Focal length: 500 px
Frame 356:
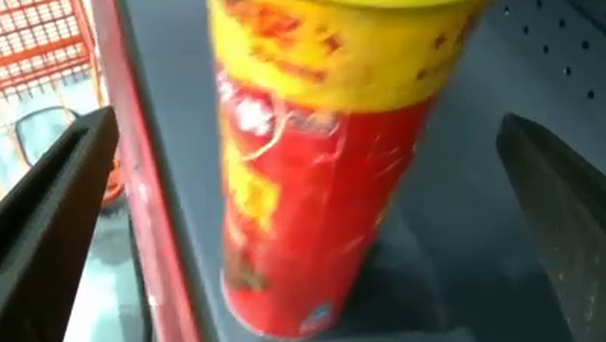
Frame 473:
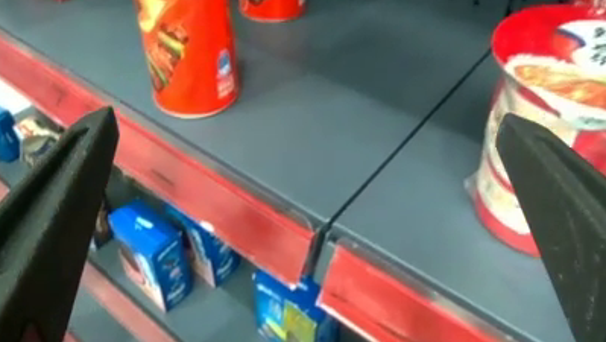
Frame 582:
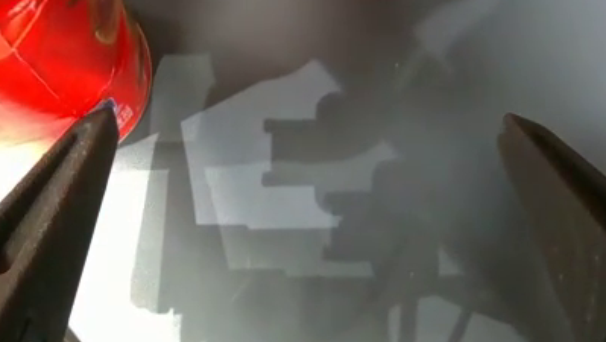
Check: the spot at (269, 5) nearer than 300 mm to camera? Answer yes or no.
Yes.
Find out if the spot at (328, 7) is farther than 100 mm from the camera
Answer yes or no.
Yes.
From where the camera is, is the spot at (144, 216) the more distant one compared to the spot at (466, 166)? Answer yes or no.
No.
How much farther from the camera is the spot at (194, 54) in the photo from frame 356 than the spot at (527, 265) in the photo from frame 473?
100 mm.
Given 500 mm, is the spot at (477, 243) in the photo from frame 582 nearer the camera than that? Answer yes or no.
Yes.
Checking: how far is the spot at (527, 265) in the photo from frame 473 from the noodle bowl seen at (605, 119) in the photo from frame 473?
Approx. 101 mm.
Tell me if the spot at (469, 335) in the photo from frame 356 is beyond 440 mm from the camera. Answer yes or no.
No.
